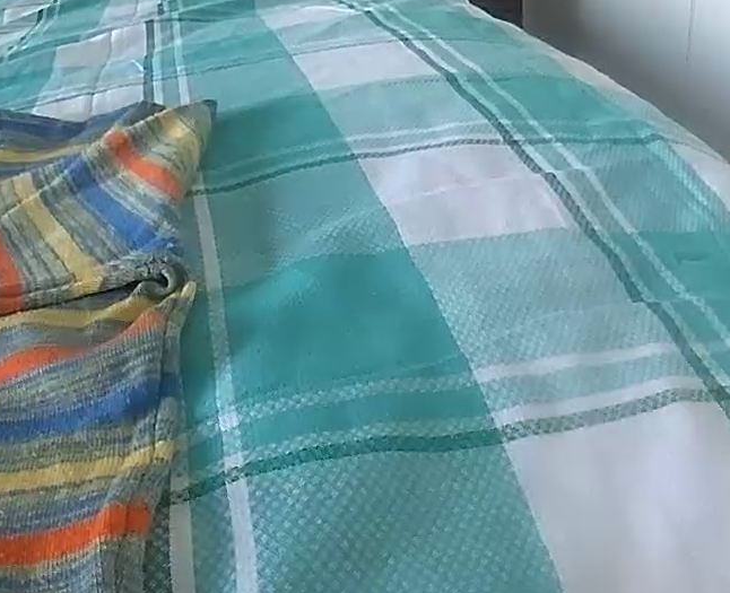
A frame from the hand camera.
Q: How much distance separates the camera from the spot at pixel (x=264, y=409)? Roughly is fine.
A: roughly 19 cm
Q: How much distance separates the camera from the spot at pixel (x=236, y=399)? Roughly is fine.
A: roughly 19 cm
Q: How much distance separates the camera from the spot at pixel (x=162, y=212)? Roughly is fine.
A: roughly 27 cm
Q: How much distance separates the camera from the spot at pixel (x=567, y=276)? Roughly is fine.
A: roughly 25 cm
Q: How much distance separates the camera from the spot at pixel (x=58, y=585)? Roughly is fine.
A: roughly 14 cm
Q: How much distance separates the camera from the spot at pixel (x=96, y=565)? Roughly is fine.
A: roughly 14 cm
